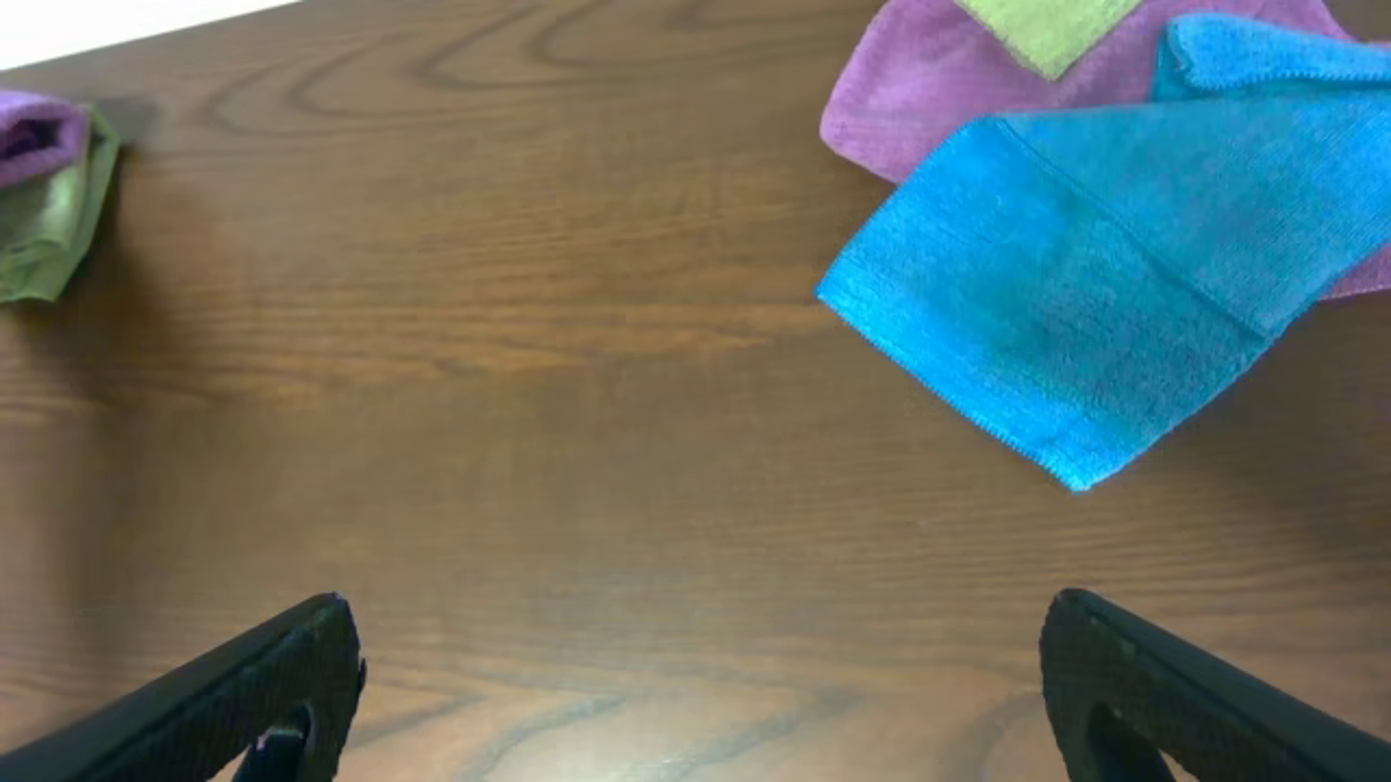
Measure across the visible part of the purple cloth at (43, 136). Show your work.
Physical size ≈ 5.4 cm
Endpoints: (43, 96), (43, 172)
Size in pixels = 172 - 96 = 76 px
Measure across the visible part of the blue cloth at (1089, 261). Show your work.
Physical size ≈ 23.8 cm
Endpoints: (942, 395), (1333, 41)
Size in pixels = √((1333 - 942)² + (395 - 41)²) = 527 px
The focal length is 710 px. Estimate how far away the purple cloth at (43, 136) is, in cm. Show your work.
Depth = focal length · physical size / size in pixels = 710 · 5.4 / 76 = 50.4 cm
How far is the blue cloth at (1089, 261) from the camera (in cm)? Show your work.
Depth = focal length · physical size / size in pixels = 710 · 23.8 / 527 = 32.1 cm
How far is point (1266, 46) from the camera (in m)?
0.33
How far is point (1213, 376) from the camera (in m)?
0.32
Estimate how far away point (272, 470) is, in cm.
43.7
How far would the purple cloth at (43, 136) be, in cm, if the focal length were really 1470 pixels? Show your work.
Depth = focal length · physical size / size in pixels = 1470 · 5.4 / 76 = 104.4 cm
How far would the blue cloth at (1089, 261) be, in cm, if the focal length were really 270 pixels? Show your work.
Depth = focal length · physical size / size in pixels = 270 · 23.8 / 527 = 12.2 cm
